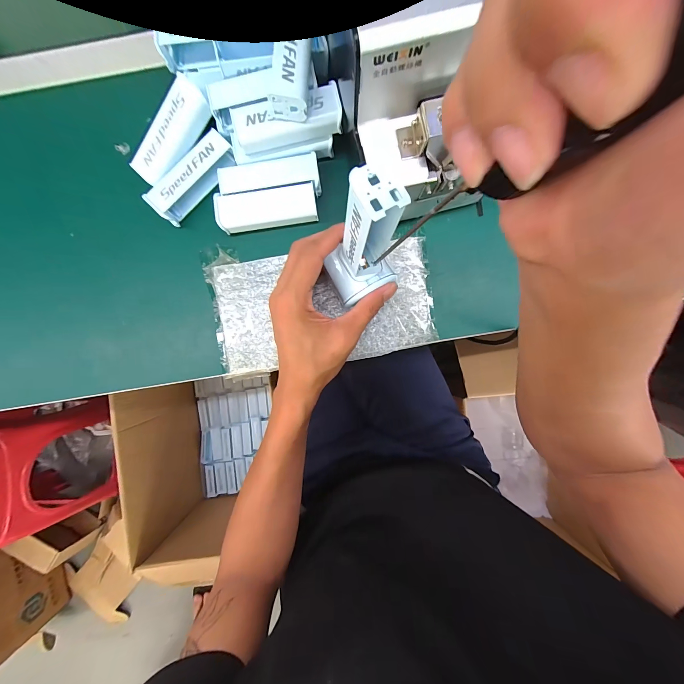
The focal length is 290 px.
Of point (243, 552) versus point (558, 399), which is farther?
point (243, 552)

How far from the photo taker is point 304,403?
0.883ft

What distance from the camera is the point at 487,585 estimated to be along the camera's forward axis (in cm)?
21.8

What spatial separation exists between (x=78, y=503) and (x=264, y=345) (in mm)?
970

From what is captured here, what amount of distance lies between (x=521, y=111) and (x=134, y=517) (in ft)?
2.940

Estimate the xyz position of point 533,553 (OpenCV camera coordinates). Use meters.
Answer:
(0.151, 0.167, 0.228)

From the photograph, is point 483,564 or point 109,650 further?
point 109,650

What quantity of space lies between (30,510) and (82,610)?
2.299ft

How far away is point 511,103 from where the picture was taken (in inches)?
2.62

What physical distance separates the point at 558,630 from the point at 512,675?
0.040 meters

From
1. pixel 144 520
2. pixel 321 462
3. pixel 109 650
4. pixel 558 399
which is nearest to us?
pixel 558 399

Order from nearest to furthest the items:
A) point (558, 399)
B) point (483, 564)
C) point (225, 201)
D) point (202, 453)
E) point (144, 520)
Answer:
point (558, 399), point (483, 564), point (225, 201), point (144, 520), point (202, 453)

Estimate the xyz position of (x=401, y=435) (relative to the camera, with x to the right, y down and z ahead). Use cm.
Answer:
(8.8, 13.8, 42.6)

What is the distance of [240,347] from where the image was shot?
31.2 cm

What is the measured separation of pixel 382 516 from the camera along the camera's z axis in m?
0.347

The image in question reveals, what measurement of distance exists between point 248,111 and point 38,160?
1.946ft

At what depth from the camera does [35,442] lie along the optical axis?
711mm

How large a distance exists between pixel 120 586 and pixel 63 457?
20.04 inches

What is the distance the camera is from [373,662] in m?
0.186

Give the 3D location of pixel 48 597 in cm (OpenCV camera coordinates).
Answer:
(-99.6, 86.8, 98.3)

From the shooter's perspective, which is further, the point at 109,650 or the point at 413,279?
the point at 109,650

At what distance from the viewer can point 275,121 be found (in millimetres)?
264

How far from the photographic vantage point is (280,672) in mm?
196
